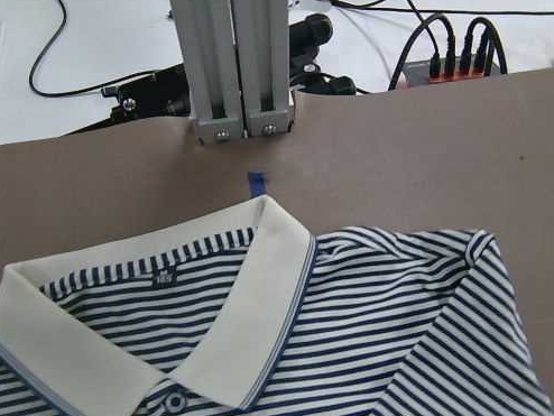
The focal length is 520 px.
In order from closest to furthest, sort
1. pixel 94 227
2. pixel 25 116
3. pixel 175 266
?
pixel 175 266 < pixel 94 227 < pixel 25 116

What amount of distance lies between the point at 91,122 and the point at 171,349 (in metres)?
0.305

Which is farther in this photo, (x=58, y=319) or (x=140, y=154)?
(x=140, y=154)

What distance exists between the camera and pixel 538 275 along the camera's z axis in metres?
0.312

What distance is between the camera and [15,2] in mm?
618

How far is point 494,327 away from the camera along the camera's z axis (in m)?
0.277

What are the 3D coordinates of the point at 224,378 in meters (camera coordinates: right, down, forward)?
(-0.028, 0.092, 0.279)

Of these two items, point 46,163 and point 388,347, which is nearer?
point 388,347

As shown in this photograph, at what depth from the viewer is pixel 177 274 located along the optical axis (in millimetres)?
312

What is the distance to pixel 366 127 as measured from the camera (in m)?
0.374

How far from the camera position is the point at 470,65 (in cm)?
49.2

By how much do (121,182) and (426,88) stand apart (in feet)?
0.764

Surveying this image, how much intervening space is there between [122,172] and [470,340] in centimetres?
24.6

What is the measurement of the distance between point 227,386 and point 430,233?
151 millimetres

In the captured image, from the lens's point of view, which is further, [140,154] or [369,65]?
[369,65]

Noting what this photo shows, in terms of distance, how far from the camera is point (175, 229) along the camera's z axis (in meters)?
0.330

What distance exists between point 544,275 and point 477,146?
10.2 centimetres

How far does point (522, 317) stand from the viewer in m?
0.299

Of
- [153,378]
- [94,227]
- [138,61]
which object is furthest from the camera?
[138,61]

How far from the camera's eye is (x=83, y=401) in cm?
27.3

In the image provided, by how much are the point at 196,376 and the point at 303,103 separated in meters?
0.202

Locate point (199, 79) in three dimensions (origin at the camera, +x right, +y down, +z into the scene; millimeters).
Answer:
(-46, -77, 315)

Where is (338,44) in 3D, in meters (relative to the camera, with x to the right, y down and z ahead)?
(0.067, -0.178, 0.568)
